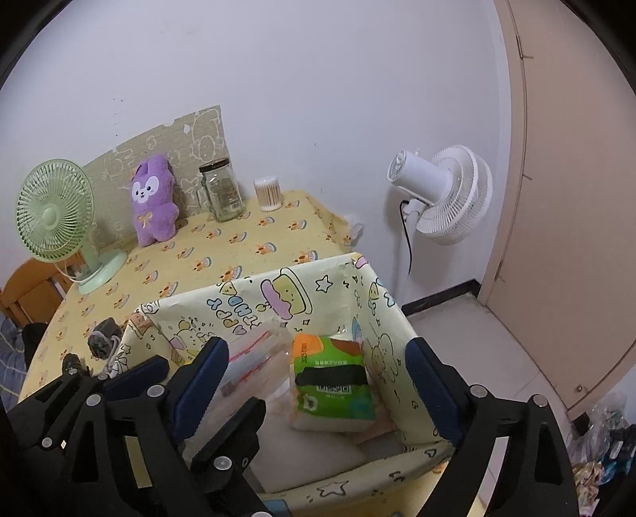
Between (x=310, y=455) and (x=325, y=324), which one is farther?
(x=325, y=324)

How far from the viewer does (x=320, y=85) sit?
0.50 metres

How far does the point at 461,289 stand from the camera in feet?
3.76

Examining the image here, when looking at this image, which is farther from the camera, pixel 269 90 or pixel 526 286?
pixel 526 286

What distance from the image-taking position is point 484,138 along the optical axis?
2.192ft

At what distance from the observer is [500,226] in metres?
0.88

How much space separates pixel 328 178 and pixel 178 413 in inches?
27.04

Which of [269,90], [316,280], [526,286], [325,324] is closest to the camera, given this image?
[316,280]

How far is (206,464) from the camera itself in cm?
6.3

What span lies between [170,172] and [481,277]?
1.41 meters

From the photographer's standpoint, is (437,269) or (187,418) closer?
(187,418)

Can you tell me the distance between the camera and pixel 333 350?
6.91 inches

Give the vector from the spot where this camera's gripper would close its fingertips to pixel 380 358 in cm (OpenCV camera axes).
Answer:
(4.3, 2.1, 2.6)

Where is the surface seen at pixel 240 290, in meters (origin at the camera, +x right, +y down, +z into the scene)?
(-0.057, 0.012, 0.178)

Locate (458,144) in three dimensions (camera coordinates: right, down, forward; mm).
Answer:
(504, -460, 670)

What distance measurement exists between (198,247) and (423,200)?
1.828 feet

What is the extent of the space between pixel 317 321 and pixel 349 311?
0.03 meters

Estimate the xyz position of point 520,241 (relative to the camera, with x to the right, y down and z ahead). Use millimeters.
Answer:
(888, -143, 785)

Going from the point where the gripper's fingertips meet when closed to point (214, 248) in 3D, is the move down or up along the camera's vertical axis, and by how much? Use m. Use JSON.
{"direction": "up", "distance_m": 0.085}

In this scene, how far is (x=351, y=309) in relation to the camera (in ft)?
0.68

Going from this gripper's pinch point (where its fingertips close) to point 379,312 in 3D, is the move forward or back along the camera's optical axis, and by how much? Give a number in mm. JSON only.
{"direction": "forward", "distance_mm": 21}

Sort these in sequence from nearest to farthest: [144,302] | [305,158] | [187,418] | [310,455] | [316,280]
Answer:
[187,418] → [310,455] → [316,280] → [144,302] → [305,158]

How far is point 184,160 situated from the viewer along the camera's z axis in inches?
20.84

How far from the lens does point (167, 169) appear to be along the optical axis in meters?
0.49

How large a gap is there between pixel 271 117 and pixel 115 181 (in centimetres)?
48.1

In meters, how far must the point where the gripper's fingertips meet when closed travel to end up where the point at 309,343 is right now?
0.05

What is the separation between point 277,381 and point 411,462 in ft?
0.37
